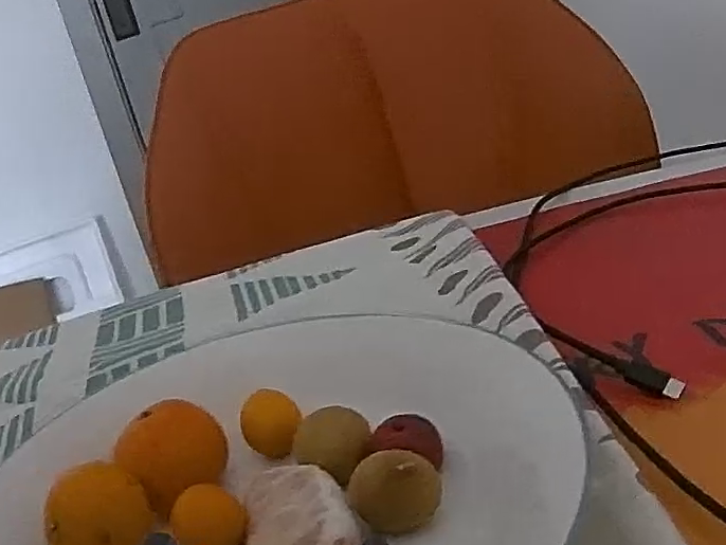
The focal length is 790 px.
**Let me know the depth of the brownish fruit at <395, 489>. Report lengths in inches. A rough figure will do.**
Approx. 9 in.

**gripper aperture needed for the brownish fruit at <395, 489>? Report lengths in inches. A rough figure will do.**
Approx. 1 in.

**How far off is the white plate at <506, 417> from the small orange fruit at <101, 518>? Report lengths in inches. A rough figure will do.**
Approx. 5 in.

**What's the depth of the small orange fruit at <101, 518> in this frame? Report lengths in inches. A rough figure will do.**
Approx. 10 in.

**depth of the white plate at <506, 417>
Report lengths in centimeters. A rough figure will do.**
Approx. 24 cm.

